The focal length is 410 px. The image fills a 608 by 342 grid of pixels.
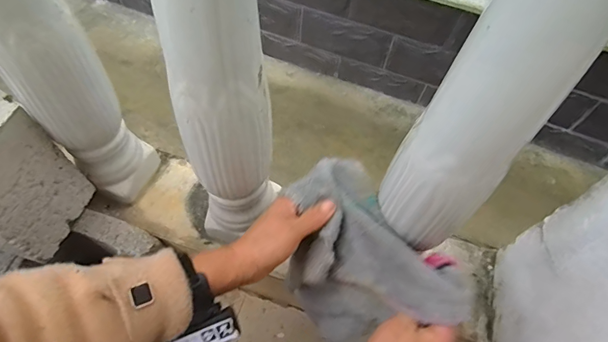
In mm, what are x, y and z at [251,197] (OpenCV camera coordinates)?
(-67, 32, 519)

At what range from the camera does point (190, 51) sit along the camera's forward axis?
0.303m

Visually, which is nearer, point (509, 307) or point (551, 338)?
point (551, 338)

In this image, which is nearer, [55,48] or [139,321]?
[139,321]

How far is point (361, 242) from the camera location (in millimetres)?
434

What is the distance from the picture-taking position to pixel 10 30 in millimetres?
364

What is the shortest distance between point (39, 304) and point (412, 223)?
327mm

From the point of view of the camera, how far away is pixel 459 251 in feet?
2.128

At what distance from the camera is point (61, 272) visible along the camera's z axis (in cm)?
34.2

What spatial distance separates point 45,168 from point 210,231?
0.227 metres

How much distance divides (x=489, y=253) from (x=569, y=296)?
23.1 cm

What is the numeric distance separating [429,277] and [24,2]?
44.1cm

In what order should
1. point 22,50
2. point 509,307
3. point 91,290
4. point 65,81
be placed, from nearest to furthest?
point 91,290 → point 22,50 → point 65,81 → point 509,307

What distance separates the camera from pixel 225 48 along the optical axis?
301 millimetres

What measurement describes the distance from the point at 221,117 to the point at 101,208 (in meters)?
0.373

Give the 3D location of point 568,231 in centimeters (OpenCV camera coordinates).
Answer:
(29.2, 6.6, 46.7)

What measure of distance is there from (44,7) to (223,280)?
0.996 ft

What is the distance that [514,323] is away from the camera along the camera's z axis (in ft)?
1.708

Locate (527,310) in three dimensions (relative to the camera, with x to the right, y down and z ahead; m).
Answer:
(0.262, 0.163, 0.501)

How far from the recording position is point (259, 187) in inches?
20.30

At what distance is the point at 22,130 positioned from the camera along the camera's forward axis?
451 millimetres

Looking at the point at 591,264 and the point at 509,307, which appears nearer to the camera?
the point at 591,264

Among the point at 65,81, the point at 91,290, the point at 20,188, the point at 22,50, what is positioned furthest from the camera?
the point at 20,188
